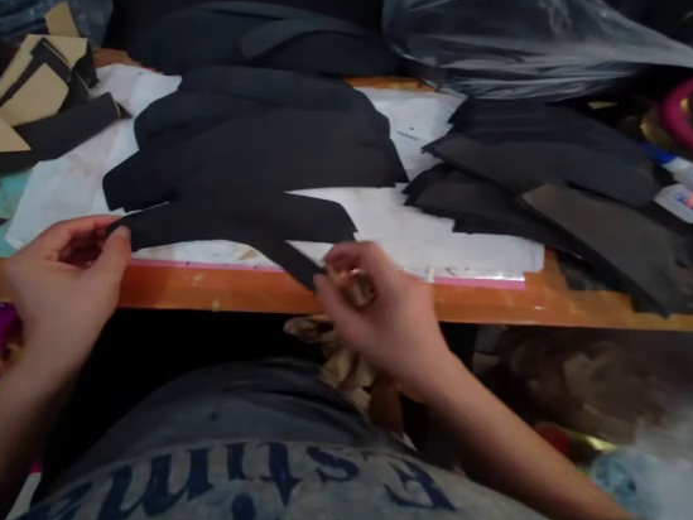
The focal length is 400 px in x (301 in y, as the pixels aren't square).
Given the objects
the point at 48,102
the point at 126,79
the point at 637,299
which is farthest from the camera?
the point at 637,299

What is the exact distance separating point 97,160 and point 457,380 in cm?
38.8

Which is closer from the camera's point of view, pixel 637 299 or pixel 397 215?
pixel 397 215

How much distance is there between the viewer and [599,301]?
0.452 metres

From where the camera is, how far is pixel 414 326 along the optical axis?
285mm

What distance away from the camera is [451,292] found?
0.408m

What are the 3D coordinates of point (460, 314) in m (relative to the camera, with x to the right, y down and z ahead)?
(0.102, 0.063, 0.402)

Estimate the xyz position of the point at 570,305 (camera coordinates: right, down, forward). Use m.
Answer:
(0.219, 0.055, 0.441)

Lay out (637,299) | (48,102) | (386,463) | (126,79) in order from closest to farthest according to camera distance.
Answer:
(386,463) → (48,102) → (126,79) → (637,299)

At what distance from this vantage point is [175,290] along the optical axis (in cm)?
34.6

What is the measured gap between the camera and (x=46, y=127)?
31.9 centimetres

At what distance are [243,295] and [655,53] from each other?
1.402 feet

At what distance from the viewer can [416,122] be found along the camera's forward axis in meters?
0.434

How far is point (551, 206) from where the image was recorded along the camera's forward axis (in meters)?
0.394

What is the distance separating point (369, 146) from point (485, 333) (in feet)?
3.736

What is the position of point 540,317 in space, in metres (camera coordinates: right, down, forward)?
(0.184, 0.069, 0.429)

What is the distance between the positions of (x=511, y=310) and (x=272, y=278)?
23.0cm

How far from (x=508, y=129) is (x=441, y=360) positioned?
31.5 centimetres

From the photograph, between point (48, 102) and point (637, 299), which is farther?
point (637, 299)

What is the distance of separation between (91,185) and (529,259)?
0.444 m

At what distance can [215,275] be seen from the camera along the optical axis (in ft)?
1.175

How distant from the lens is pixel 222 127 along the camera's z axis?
33.4cm
